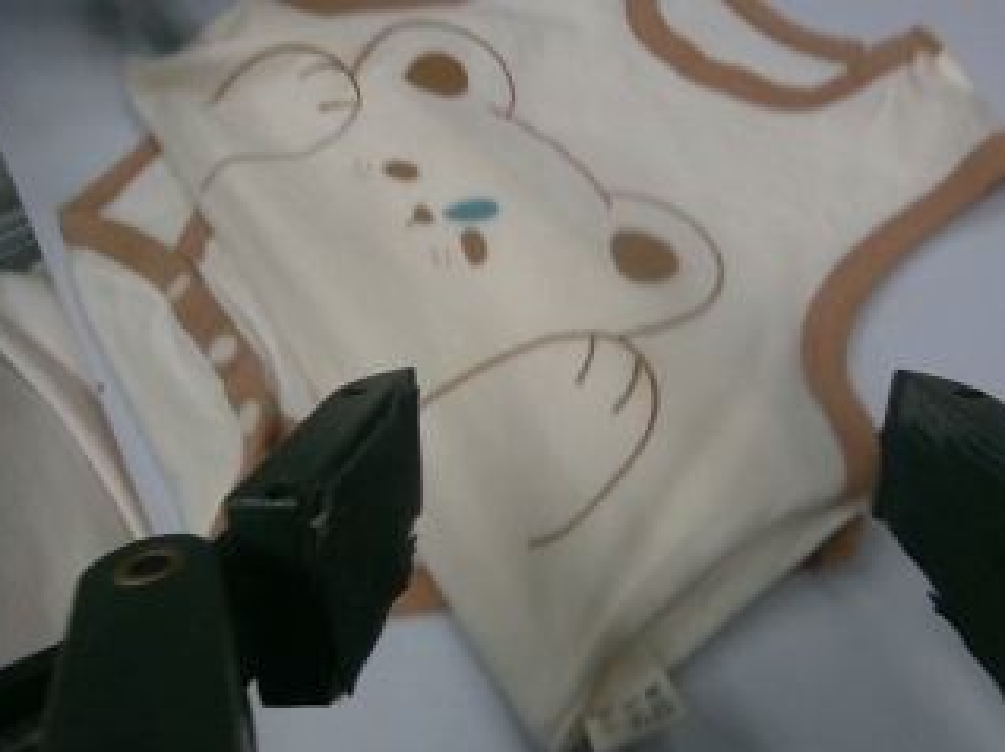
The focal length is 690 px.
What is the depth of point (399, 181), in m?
0.225
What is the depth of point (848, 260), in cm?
19.7
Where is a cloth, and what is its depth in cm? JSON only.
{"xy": [573, 203], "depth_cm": 21.6}
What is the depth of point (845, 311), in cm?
18.8
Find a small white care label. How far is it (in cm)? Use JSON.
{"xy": [639, 706], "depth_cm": 14.3}
